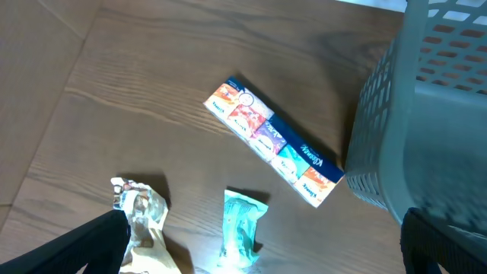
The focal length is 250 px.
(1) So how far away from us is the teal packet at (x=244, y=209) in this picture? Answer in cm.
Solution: 42.4cm.
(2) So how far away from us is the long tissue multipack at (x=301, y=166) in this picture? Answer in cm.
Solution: 41.0cm.
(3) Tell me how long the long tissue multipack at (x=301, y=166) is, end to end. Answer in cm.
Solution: 26.4cm.
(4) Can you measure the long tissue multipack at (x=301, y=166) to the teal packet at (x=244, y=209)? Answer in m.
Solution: 0.122m.
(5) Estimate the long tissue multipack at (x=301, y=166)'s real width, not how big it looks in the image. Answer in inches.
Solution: 2.9in.
